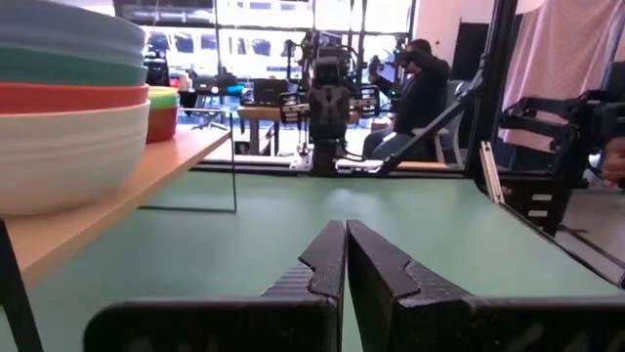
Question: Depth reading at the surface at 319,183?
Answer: The camera is 29.2 inches from the surface at 319,183.

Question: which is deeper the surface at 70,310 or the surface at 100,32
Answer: Farther: the surface at 70,310

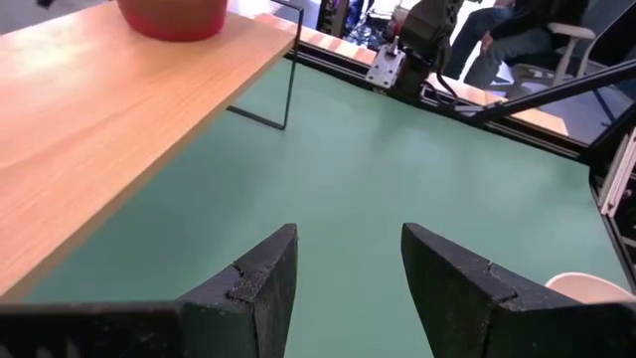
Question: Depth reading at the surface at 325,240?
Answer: The camera is 15.1 inches from the surface at 325,240.

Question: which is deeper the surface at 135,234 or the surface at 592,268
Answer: Farther: the surface at 592,268

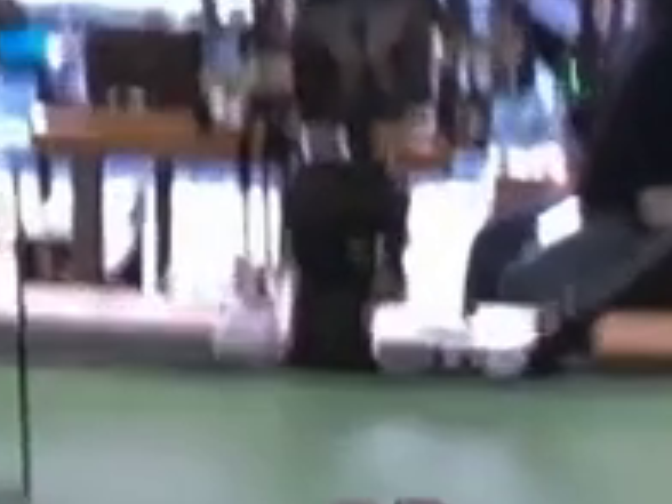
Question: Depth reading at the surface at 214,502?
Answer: The camera is 23.2 inches from the surface at 214,502.

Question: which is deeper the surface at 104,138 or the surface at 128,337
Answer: Farther: the surface at 104,138

